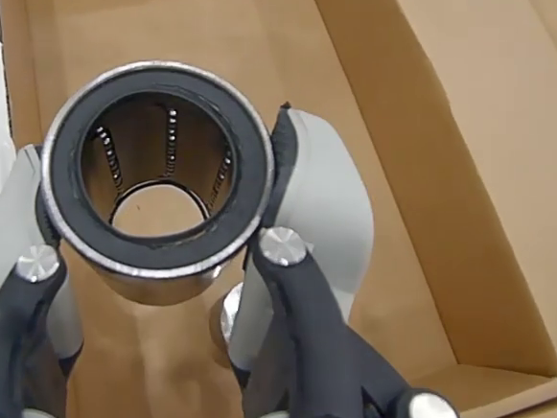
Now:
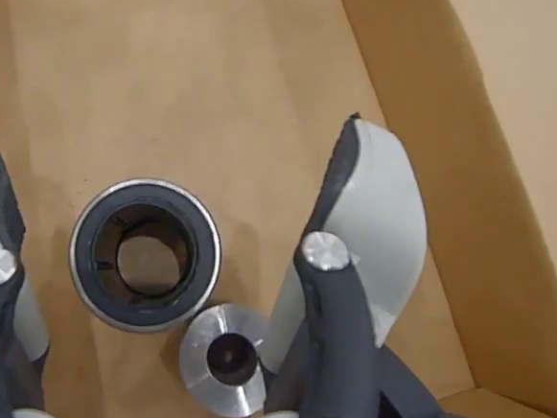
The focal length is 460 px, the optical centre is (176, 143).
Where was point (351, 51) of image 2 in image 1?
[343, 87]
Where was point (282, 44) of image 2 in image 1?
[287, 81]
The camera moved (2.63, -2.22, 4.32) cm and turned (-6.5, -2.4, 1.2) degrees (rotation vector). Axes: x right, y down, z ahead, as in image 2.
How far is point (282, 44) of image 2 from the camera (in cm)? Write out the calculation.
Match in image 1: (287, 81)
Lens distortion: small
Without the rotation = (287, 81) rotated by (6.5, 2.4, -1.2) degrees = (308, 23)
Shift in x = 308 - 282 = 26 px
Pixels from centre = 308 - 176 = 132 px
Depth = (focal length * move right - pixels from centre * move ahead) / shift = (460 * 2.63 - 132 * 4.32) / 26 = (1209.8 - 570.24) / 26 = 639.56 / 26 = 24.6 cm
